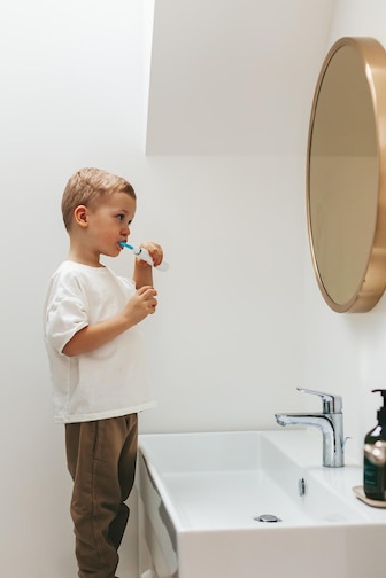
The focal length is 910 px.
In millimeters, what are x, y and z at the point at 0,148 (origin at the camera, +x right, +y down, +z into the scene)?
(-514, -376, 2446)

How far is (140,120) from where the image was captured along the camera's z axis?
8.16 ft

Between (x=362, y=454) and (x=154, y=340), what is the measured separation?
740mm

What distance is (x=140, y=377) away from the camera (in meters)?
2.15

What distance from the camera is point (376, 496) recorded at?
5.45 ft

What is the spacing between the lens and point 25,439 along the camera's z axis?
8.08ft

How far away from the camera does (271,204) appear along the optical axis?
251cm

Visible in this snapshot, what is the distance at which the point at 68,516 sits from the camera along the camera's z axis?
2.48 m

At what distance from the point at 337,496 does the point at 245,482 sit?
0.60 meters

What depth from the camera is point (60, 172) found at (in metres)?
2.46

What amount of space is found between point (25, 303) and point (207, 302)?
0.49m

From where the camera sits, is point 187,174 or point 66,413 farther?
point 187,174

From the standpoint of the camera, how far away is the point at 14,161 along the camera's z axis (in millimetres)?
2451

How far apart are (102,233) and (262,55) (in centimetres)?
61

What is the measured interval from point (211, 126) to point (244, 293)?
18.1 inches

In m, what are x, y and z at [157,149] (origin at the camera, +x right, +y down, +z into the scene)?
(-0.09, -0.38, 2.48)

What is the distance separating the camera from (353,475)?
73.8 inches

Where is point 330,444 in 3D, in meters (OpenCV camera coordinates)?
(0.30, 0.33, 1.95)

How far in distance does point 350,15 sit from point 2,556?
165 centimetres

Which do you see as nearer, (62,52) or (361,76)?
(361,76)

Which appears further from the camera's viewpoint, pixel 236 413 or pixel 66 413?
pixel 236 413
